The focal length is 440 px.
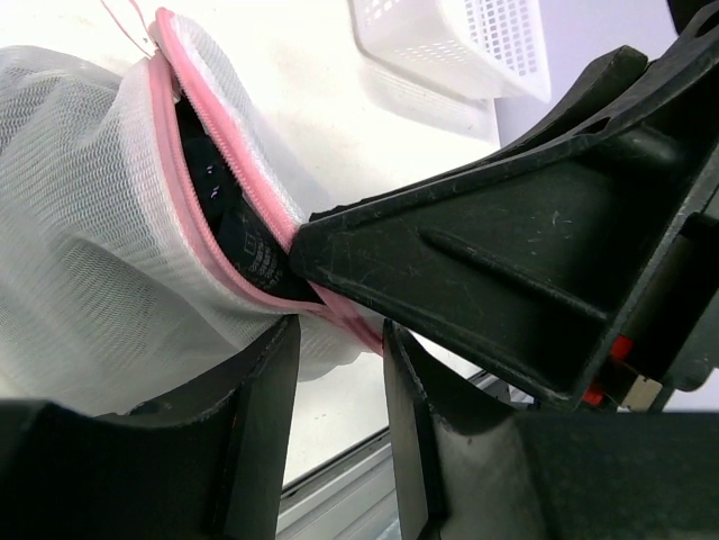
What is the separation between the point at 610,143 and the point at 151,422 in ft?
0.343

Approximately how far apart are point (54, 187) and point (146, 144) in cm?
3.3

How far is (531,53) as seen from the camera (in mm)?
597

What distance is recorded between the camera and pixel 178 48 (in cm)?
10.6

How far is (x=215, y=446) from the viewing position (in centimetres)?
6.5

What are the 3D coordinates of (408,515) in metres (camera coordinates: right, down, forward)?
(0.009, 0.046, 0.082)

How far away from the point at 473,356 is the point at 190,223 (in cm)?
7.7

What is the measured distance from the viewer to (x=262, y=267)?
12.1cm

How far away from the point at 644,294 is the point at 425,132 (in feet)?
1.441

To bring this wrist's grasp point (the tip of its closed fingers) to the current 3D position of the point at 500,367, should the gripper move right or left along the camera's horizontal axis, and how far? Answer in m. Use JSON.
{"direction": "right", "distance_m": 0.041}

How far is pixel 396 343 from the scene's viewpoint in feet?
0.382

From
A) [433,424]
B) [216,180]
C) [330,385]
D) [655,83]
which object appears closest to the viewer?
[433,424]

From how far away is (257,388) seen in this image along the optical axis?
9.1cm

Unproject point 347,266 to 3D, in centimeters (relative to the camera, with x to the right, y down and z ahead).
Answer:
(-0.3, -0.2, 11.3)

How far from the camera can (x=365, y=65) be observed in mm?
426

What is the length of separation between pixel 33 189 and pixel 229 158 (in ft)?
0.188

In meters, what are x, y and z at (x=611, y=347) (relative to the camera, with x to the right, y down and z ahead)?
(0.058, 0.017, 0.099)

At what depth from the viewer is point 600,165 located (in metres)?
0.102

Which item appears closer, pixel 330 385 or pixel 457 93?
pixel 330 385

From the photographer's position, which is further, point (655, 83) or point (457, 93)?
point (457, 93)

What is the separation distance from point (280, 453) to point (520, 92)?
0.530 meters

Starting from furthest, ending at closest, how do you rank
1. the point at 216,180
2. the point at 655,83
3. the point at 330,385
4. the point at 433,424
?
the point at 330,385 > the point at 216,180 > the point at 655,83 > the point at 433,424

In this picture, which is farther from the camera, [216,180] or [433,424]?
[216,180]

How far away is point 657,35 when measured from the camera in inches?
24.25

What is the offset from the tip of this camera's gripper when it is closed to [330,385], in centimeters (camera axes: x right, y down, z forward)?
(-1.5, 6.9, 18.9)

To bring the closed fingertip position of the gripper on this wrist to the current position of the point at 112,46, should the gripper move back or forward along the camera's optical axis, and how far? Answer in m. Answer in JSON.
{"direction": "forward", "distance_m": 0.082}

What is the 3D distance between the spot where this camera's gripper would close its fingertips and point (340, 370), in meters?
0.210
